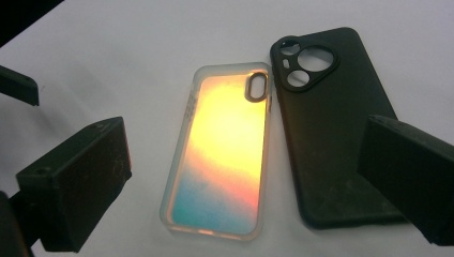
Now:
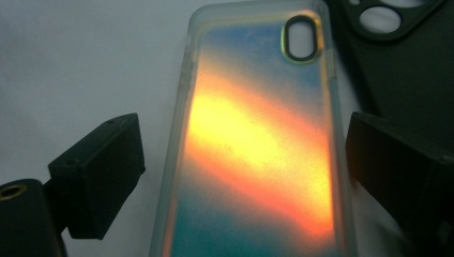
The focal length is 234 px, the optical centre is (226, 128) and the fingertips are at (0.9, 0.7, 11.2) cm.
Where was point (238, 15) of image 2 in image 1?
[223, 71]
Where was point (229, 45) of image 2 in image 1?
[216, 89]
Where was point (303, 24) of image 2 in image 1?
[261, 77]
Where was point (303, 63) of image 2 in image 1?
[256, 102]
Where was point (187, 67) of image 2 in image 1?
[191, 103]
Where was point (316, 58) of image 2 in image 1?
[263, 99]
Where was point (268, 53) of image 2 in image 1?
[238, 95]
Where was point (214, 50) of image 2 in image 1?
[208, 92]
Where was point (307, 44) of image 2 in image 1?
[261, 90]
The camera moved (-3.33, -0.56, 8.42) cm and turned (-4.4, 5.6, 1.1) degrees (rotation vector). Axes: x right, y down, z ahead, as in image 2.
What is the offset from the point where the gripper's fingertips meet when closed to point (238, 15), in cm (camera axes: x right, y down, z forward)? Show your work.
Match in image 1: (223, 71)
Lens distortion: small
Corrected for the turn = (223, 71) rotated by (4.4, -5.6, -1.1) degrees = (198, 51)
Parallax in x = 198 - 238 = -40 px
Pixels from centre = 198 - 226 = -28 px
Depth = (focal length · move right - pixels from centre · move ahead) / parallax = (234 · (-3.33) - (-28) · 8.42) / (-40) = (-779.22 - (-235.76)) / (-40) = -543.46 / (-40) = 13.6 cm
Right of the camera = (x - centre x) · depth / focal length = (238 - 226) · 13.6 / 234 = 0.7 cm
Down from the camera = (y - centre y) · depth / focal length = (15 - 128) · 13.6 / 234 = -6.6 cm
From the fingertips = (right, down, depth) - fingertips = (0.7, -6.6, 13.6) - (0.9, 0.7, 11.2) = (-0.2, -7.3, 2.4) cm
Between the fingers? no
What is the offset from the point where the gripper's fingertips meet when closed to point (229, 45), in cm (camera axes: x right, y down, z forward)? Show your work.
Match in image 1: (216, 89)
Lens distortion: small
Corrected for the turn = (216, 89) rotated by (4.4, -5.6, -1.1) degrees = (192, 70)
Parallax in x = 192 - 229 = -37 px
Pixels from centre = 192 - 226 = -34 px
Depth = (focal length · move right - pixels from centre · move ahead) / parallax = (234 · (-3.33) - (-34) · 8.42) / (-37) = (-779.22 - (-286.28)) / (-37) = -492.94 / (-37) = 13.3 cm
Right of the camera = (x - centre x) · depth / focal length = (229 - 226) · 13.3 / 234 = 0.2 cm
Down from the camera = (y - centre y) · depth / focal length = (45 - 128) · 13.3 / 234 = -4.7 cm
From the fingertips = (right, down, depth) - fingertips = (0.2, -4.7, 13.3) - (0.9, 0.7, 11.2) = (-0.7, -5.4, 2.1) cm
Between the fingers? no
